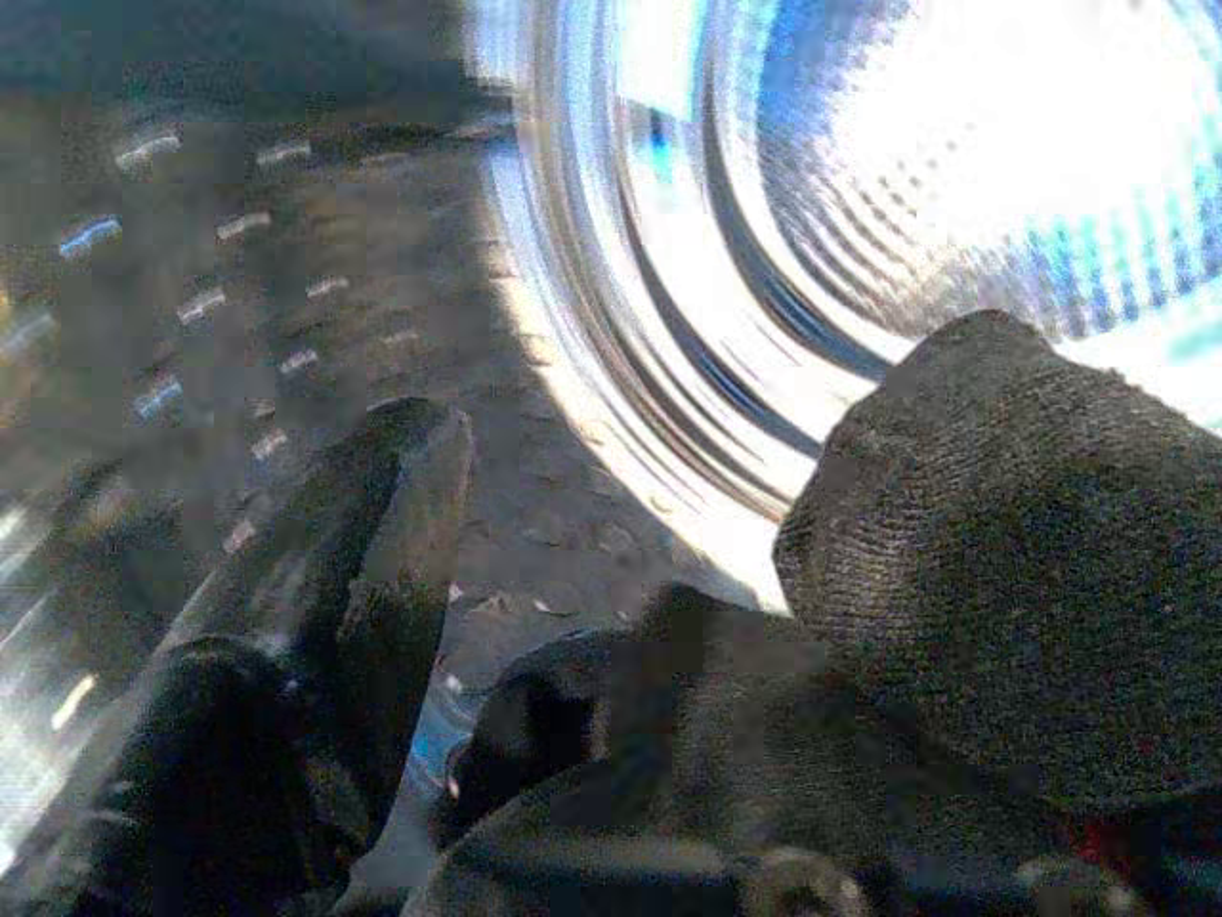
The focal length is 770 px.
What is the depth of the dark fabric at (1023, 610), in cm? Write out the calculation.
Actual span ≈ 3.9 cm
Opposite edges: (949, 750), (1140, 393)
Span in the image = √((1140 - 949)² + (750 - 393)²) = 405 px
Distance = focal length · actual span / span in the image = 770 · 3.9 / 405 = 7.4 cm
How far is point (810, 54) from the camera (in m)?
0.448
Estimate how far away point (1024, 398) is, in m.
0.076
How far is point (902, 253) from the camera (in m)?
0.458
